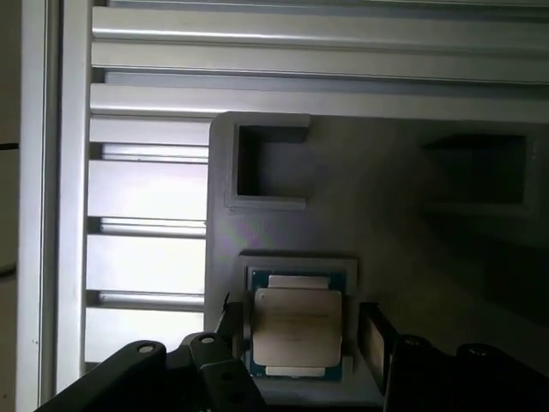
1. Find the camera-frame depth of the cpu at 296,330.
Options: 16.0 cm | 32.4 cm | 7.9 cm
16.0 cm
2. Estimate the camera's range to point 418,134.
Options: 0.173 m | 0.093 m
0.173 m
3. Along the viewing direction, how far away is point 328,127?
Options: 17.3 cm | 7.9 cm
17.3 cm
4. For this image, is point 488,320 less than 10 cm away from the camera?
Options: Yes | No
No
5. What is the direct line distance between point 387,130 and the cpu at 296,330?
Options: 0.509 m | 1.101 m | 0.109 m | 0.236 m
0.109 m
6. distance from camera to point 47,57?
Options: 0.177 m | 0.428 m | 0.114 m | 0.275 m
0.177 m
